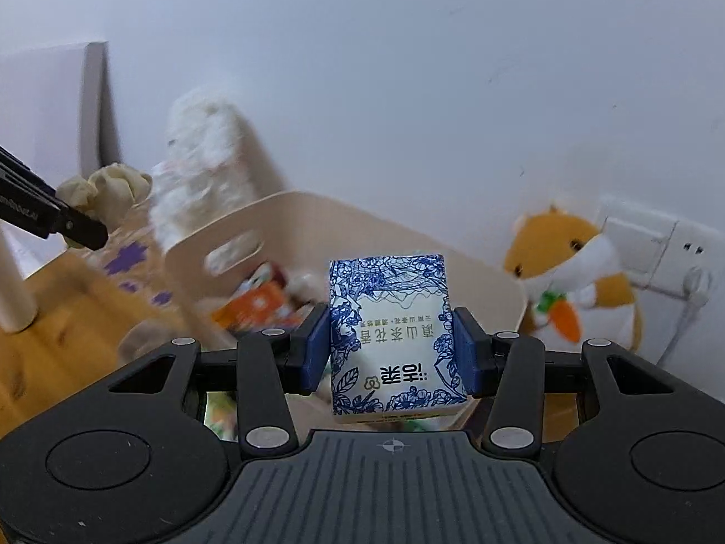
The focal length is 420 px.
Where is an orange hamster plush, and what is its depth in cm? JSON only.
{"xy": [573, 276], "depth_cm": 33.5}
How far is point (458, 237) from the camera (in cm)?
46.2
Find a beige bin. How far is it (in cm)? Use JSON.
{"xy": [340, 215], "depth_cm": 44.2}
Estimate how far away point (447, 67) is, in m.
0.382
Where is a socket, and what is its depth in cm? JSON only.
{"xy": [667, 254], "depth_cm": 36.4}
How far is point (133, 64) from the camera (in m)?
0.547
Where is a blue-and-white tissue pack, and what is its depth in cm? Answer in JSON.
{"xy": [393, 331], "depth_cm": 11.9}
